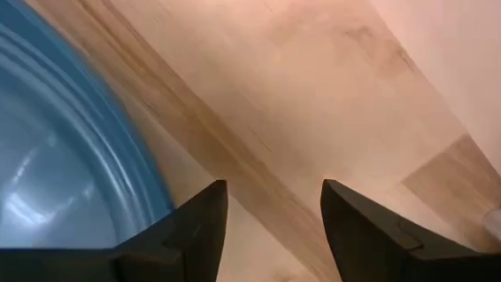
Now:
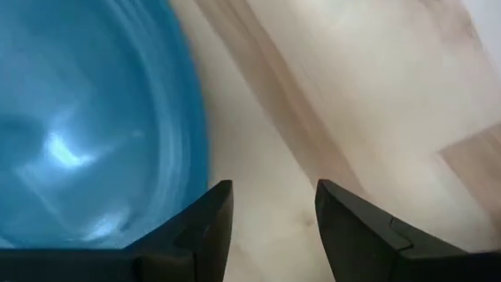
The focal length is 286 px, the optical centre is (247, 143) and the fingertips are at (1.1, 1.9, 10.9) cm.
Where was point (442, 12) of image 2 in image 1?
[373, 45]
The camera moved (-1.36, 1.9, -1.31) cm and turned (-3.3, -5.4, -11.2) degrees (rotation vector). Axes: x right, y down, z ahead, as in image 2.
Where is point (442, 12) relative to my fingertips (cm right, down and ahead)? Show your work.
Match in image 1: (373, 45)
Lens distortion: small
Without the rotation = (373, 45) rotated by (3.3, 5.4, 11.2) degrees = (429, 52)
Parallax in y = 52 − 12 = 40 px
Pixels from centre = 52 − 143 = -91 px
Depth = (focal length × move down − pixels from centre × move ahead) / parallax = (286 × 1.9 − (-91) × (-1.31)) / 40 = (543.4 − 119.21) / 40 = 424.19 / 40 = 10.6 cm
Right of the camera = (x − centre x) × depth / focal length = (442 − 247) × 10.6 / 286 = 7.2 cm
Down from the camera = (y − centre y) × depth / focal length = (12 − 143) × 10.6 / 286 = -4.9 cm
From the fingertips = (right, down, depth) − fingertips = (7.2, -4.9, 10.6) − (1.1, 1.9, 10.9) = (6.1, -6.8, -0.3) cm
Between the fingers? no
